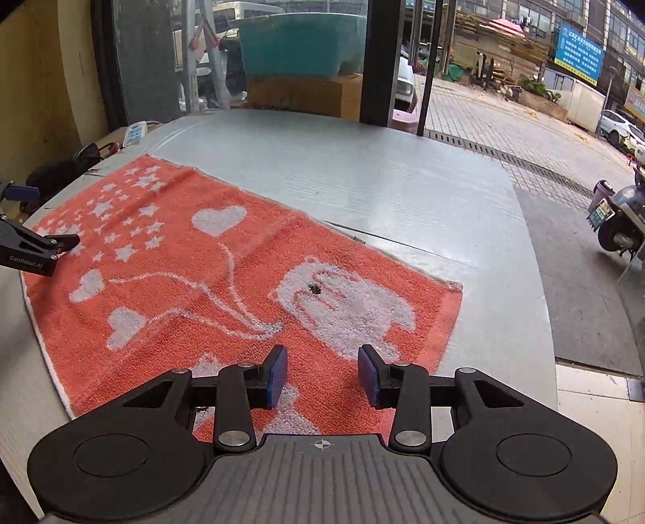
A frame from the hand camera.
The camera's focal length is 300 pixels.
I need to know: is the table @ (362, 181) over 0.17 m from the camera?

Yes.

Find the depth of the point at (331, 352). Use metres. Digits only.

0.180

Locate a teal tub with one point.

(302, 43)

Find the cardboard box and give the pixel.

(300, 97)

